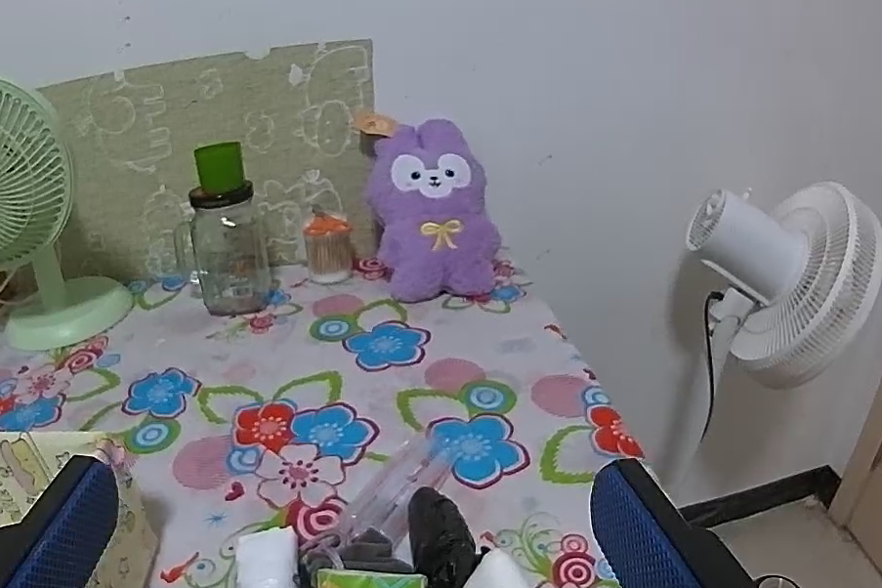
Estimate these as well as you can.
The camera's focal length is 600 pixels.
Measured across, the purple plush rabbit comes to 12 centimeters.
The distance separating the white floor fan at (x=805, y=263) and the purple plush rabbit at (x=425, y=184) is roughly 51 centimeters.
